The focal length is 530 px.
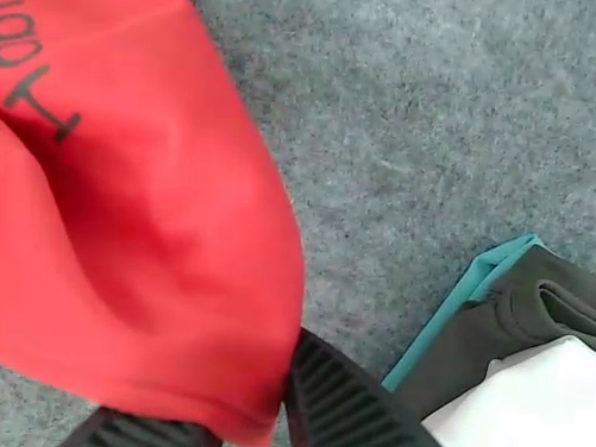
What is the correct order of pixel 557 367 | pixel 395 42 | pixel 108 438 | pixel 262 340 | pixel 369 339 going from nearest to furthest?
pixel 108 438 → pixel 262 340 → pixel 557 367 → pixel 395 42 → pixel 369 339

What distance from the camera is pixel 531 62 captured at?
22.2 cm

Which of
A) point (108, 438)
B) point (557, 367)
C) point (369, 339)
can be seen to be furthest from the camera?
point (369, 339)

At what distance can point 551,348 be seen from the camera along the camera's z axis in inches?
7.17

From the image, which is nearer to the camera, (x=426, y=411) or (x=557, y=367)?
(x=557, y=367)

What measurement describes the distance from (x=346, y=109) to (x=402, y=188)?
1.60 inches

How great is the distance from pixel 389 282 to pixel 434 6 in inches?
4.50

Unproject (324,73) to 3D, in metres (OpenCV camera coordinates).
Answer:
(0.010, -0.060, 0.216)

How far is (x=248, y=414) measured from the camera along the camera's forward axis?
11.4 cm

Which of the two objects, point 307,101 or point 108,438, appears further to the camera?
point 307,101

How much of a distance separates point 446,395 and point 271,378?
0.409 ft

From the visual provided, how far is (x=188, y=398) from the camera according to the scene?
102 mm

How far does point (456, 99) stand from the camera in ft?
0.728

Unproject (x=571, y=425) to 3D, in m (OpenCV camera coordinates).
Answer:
(0.095, 0.070, 0.185)

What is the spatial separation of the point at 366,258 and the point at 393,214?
0.022m

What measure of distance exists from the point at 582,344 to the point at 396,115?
0.110 m

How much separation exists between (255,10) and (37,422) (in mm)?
198

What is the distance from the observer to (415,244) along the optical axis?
0.234m

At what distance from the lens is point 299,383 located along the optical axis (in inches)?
4.39

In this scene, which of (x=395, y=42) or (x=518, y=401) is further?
(x=395, y=42)

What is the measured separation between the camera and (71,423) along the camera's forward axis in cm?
23.7

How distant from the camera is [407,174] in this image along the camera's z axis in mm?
227

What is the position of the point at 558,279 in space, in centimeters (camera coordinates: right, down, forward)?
(10.0, 2.2, 20.6)
